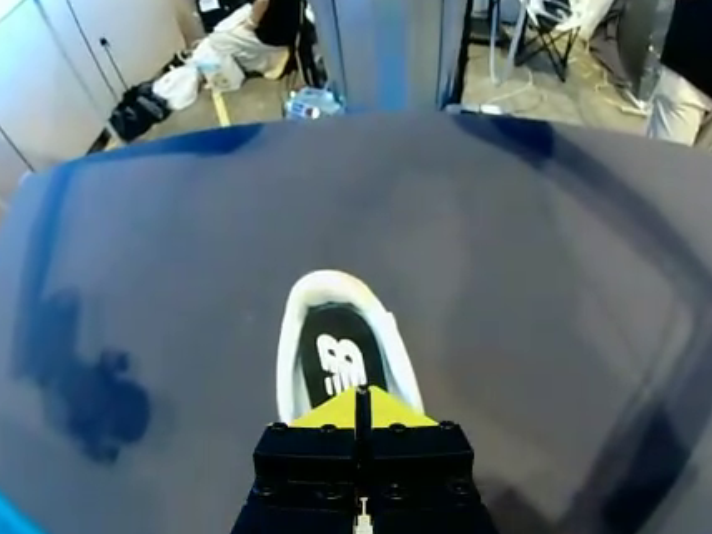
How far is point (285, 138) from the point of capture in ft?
1.520

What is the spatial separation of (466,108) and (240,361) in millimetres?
1098

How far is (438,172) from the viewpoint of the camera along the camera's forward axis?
407mm

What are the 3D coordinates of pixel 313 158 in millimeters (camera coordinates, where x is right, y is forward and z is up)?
(-55, 437, 139)

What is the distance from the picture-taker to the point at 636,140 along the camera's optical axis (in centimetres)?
41.7

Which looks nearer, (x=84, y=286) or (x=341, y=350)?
(x=341, y=350)

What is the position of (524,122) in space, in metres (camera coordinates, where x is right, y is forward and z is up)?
(0.248, 0.443, 0.211)

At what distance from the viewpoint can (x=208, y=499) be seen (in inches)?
9.89

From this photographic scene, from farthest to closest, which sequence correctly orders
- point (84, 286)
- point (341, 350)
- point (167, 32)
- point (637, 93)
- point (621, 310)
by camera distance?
1. point (167, 32)
2. point (637, 93)
3. point (84, 286)
4. point (621, 310)
5. point (341, 350)

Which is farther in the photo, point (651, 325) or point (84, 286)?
point (84, 286)

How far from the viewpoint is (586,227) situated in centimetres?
35.0

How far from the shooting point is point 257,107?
1788 mm

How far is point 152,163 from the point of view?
0.478 metres

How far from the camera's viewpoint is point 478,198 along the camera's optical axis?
38.2 centimetres

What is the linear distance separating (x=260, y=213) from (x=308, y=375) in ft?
0.744

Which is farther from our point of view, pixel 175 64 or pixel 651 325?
pixel 175 64

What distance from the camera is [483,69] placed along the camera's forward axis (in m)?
1.797

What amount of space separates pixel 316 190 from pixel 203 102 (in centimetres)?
200.6

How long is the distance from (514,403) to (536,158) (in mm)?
312

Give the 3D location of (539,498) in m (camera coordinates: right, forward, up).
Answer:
(0.157, 0.226, -0.203)

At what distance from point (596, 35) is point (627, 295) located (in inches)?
115.71

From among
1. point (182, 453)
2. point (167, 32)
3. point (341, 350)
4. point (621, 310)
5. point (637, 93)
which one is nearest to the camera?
point (341, 350)

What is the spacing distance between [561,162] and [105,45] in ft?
8.184
